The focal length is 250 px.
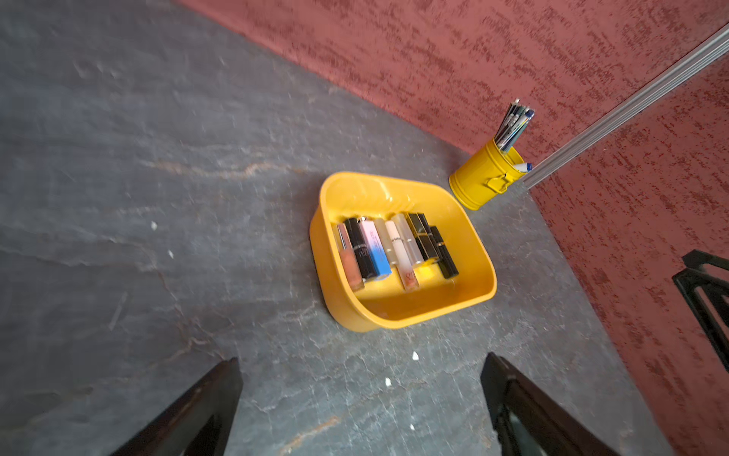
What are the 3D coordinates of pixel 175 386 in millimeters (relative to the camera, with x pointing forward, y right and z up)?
(181, -132, -106)

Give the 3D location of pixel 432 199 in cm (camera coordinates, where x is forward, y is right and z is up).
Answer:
(39.2, 10.8, 3.9)

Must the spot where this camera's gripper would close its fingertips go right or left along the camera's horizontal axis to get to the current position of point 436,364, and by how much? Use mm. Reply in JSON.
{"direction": "right", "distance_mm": 89}

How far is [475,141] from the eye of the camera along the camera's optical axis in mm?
731

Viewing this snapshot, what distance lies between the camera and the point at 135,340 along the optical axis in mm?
182

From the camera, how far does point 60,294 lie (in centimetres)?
17.4

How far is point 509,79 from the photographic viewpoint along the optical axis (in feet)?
1.95

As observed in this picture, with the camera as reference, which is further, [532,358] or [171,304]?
[532,358]

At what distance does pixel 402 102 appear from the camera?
0.61 metres

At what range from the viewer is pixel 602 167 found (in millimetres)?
720

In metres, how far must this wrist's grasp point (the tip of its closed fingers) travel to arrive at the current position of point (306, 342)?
0.16

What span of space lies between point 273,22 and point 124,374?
1.697ft

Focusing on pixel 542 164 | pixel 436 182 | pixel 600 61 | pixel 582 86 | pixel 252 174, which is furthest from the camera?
pixel 542 164

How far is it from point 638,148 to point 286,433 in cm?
96.5

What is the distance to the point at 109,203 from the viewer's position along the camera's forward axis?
0.21 metres

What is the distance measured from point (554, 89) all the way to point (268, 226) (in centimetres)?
73.9

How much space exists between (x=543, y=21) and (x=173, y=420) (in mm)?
731

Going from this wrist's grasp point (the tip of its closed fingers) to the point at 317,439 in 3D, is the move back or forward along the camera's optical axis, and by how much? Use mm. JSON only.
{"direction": "forward", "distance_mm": 113}

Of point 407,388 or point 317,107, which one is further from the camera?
point 317,107

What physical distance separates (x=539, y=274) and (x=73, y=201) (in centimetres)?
73.5

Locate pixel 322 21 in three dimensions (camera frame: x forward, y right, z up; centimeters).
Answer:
(46.1, -7.1, 34.6)

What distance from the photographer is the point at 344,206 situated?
330 millimetres

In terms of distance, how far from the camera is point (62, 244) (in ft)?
0.61

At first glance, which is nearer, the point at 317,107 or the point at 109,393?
the point at 109,393

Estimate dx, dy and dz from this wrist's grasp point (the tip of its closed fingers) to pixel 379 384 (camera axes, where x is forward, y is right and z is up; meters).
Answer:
(0.161, 0.018, -0.098)

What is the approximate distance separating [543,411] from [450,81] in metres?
0.64

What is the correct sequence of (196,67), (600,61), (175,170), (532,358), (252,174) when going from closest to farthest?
(175,170)
(252,174)
(196,67)
(532,358)
(600,61)
